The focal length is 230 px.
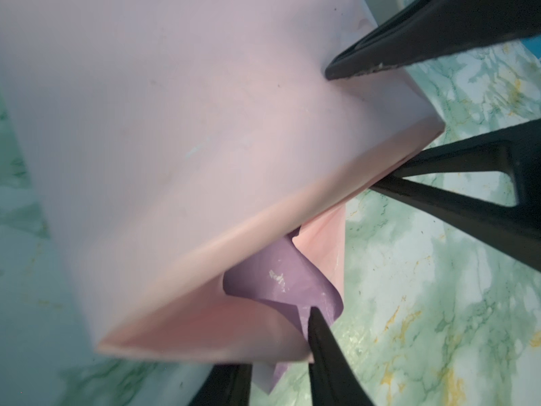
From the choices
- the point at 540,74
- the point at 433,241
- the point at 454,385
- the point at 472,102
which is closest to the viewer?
the point at 454,385

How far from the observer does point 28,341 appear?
103mm

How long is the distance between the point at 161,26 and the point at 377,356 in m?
0.184

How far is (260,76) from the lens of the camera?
0.078m

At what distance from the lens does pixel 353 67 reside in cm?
8.1

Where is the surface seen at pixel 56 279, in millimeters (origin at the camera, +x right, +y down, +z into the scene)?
(-98, 32, 110)

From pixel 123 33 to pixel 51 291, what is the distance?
0.356ft

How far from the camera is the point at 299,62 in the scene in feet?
0.281

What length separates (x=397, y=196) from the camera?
0.109 metres

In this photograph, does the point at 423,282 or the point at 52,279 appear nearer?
the point at 52,279

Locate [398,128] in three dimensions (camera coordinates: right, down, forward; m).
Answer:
(0.050, -0.028, 0.086)

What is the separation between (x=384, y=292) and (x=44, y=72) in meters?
0.186

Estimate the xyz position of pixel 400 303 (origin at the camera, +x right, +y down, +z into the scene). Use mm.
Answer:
(87, 62, 152)

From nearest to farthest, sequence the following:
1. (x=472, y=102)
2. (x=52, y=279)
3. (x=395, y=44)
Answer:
(x=395, y=44)
(x=52, y=279)
(x=472, y=102)

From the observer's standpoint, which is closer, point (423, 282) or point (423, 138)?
point (423, 138)

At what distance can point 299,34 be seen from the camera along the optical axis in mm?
90

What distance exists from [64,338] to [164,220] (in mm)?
97

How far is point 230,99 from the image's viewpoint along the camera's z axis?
0.070 m

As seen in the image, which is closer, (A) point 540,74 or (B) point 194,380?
(B) point 194,380

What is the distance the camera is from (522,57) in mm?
328

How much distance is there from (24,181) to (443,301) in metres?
0.261

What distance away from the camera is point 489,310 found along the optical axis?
17.0 centimetres

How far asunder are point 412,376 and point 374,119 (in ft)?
0.483
